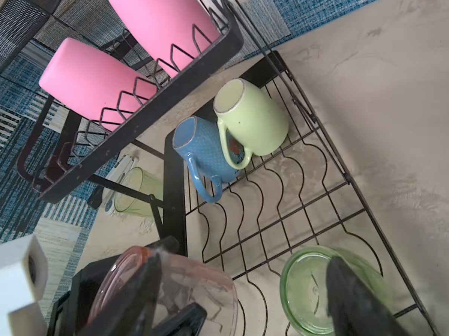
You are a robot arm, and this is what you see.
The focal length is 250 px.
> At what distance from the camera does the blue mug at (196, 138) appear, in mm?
370 millimeters
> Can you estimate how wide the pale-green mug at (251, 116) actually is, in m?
0.093 meters
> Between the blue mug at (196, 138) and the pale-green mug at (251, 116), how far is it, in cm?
8.7 centimeters
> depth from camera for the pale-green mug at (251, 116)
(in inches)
13.9 inches
